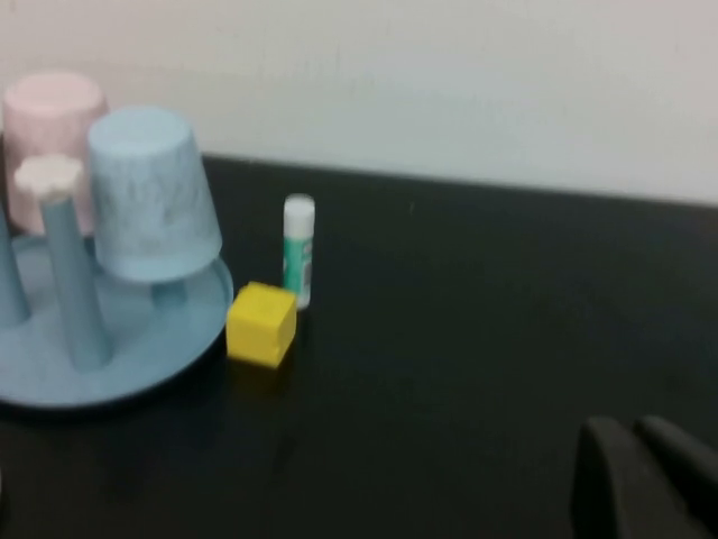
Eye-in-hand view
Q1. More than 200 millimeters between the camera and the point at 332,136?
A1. yep

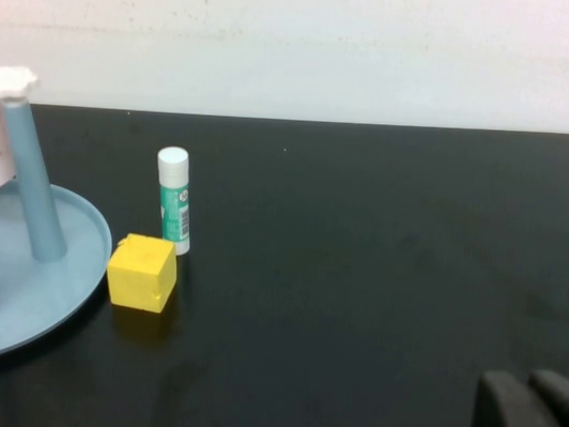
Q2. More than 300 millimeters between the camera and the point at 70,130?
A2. yep

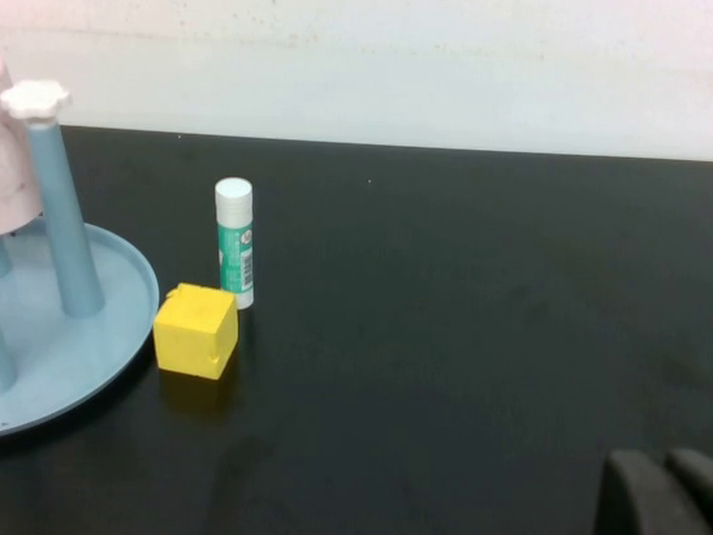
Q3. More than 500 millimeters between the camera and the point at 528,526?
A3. nope

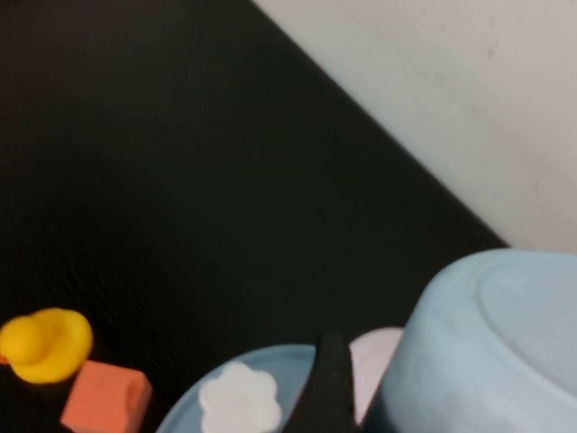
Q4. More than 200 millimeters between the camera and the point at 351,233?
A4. yep

